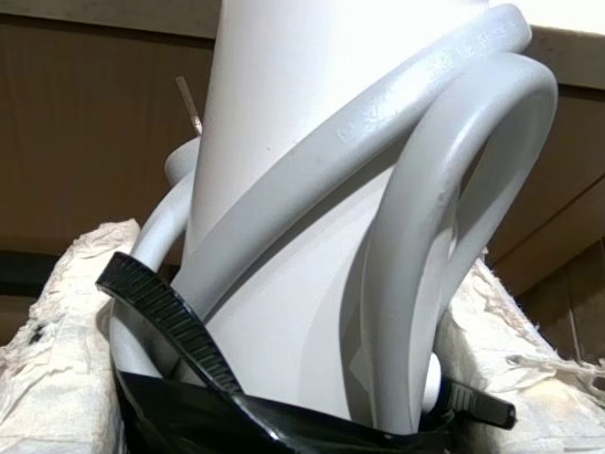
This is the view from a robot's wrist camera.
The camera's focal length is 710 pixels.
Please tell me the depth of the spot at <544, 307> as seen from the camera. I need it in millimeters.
736 millimeters, roughly.

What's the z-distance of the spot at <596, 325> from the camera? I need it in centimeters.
Around 67.1 centimeters.

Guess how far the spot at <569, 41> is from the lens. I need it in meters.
Somewhere near 0.383 meters.

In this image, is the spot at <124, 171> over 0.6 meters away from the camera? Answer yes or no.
No.

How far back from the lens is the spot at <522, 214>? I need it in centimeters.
Approximately 56.2 centimeters.

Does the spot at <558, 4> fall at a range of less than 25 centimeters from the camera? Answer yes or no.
No.

